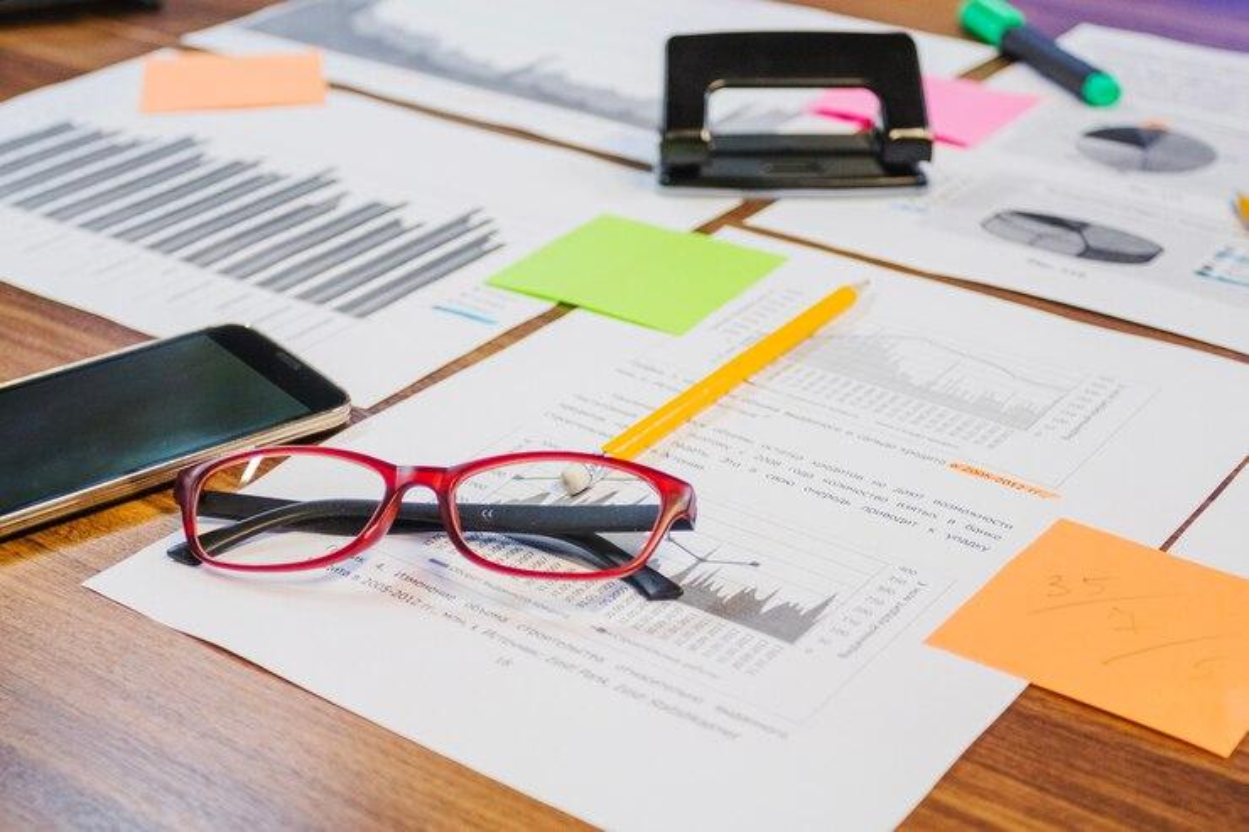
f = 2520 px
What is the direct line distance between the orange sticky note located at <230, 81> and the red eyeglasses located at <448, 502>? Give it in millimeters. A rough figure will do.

391 mm

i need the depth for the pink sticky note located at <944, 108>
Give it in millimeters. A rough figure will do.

1024 mm

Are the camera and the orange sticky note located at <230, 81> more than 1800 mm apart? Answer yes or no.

No

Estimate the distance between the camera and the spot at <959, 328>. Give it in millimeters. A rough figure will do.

842 mm

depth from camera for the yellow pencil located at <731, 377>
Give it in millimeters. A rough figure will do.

799 mm

